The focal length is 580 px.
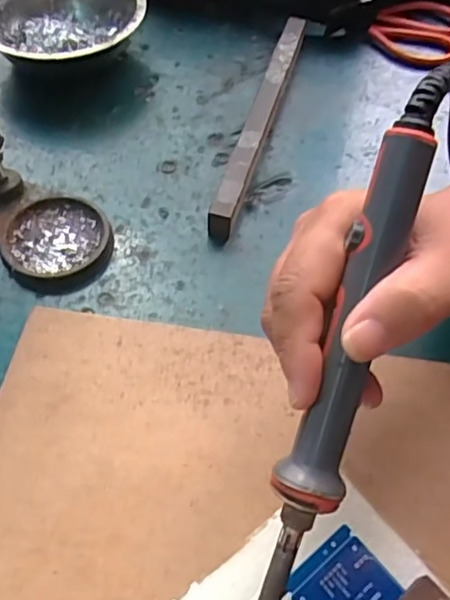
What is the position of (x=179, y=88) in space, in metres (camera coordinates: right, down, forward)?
(-0.035, -0.162, 0.445)

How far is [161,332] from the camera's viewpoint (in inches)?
13.00

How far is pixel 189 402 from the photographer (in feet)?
1.008

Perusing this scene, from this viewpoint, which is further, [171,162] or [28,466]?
[171,162]

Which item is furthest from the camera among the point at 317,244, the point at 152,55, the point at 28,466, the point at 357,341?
the point at 152,55

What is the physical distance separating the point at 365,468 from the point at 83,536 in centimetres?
14.1

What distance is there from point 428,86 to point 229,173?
190 mm

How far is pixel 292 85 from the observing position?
443 mm

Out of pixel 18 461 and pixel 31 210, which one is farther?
pixel 31 210

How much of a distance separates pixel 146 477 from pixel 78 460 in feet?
0.117

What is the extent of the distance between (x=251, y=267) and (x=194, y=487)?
0.449 feet

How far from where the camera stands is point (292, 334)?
20.3cm

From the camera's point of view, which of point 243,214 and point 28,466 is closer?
point 28,466

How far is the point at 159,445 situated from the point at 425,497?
13.6cm

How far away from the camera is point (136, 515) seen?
275 mm

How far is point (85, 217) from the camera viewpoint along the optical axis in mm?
371

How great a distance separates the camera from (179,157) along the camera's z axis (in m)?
0.408

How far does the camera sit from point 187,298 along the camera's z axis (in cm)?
34.2

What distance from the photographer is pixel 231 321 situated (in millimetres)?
334

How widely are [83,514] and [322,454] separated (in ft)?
0.434

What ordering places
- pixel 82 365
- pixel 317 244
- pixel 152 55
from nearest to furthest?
pixel 317 244, pixel 82 365, pixel 152 55

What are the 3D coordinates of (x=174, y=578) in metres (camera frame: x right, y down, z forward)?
(-0.023, 0.126, 0.259)

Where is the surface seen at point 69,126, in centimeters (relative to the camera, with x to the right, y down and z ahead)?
(-11.4, -12.7, 42.8)
